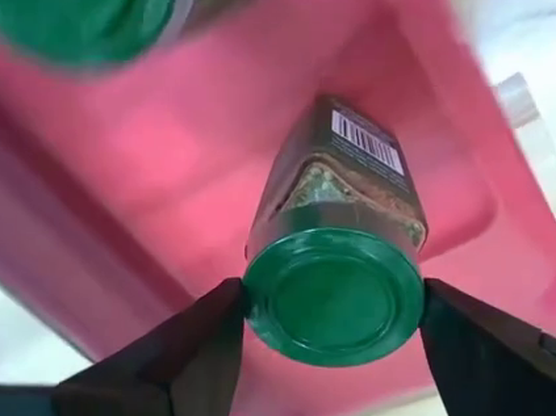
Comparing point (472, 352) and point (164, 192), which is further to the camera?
point (164, 192)

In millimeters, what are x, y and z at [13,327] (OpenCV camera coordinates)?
(-174, 79, 283)

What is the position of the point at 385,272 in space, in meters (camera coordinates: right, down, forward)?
(0.024, 0.015, 0.095)

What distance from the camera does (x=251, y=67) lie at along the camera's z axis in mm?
182

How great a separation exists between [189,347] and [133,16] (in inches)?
2.23

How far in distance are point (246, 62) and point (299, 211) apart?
0.102 metres

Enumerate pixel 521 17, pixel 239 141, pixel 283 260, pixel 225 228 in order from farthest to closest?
pixel 225 228 > pixel 239 141 > pixel 521 17 > pixel 283 260

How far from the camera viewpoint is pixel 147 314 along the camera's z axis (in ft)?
0.732

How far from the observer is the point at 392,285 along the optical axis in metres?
0.096

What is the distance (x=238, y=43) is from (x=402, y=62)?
0.223ft

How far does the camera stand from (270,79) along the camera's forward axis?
18.4 cm

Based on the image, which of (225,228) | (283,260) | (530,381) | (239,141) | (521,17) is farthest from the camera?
(225,228)

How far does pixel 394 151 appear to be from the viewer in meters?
0.161

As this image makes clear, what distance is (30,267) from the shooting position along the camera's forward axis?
0.187 m

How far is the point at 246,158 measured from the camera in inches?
7.97

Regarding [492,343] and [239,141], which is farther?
[239,141]

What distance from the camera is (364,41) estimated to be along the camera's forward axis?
0.564 ft

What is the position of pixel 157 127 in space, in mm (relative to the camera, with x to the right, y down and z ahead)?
(-56, -37, 201)

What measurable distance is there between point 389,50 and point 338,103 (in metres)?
0.029

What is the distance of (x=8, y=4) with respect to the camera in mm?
76

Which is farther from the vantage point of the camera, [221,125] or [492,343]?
[221,125]

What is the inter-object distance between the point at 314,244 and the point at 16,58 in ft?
0.571
